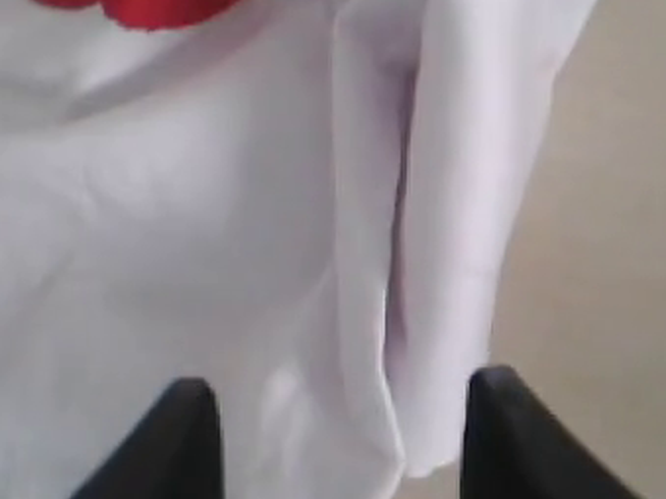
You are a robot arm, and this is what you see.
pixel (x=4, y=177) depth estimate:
25cm.
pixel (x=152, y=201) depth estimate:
24cm.
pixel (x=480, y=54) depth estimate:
21cm.
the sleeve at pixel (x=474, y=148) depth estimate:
21cm.
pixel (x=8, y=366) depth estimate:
25cm.
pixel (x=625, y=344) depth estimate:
21cm.
